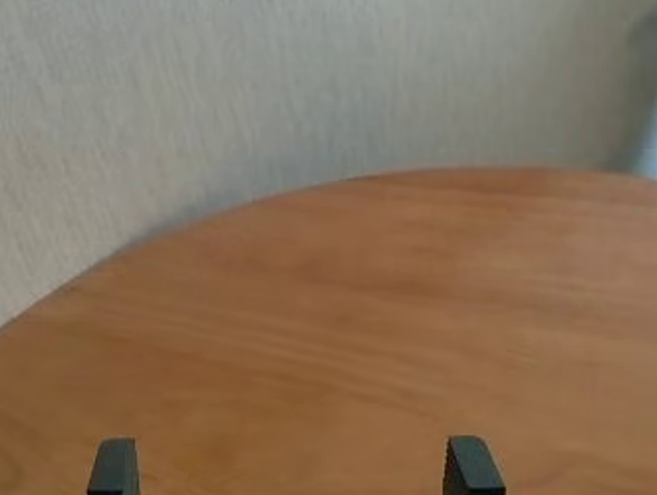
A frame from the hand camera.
Query: depth of point (x=243, y=303)
Use m.
Result: 0.472 m.
Query: depth of point (x=114, y=114)
Use m.
Result: 0.515 m.
Query: depth of point (x=157, y=334)
Use m.
Result: 0.459 m.
Query: depth of point (x=44, y=102)
Use m.
Result: 0.473 m.
Query: depth of point (x=163, y=18)
Use m.
Result: 0.525 m.
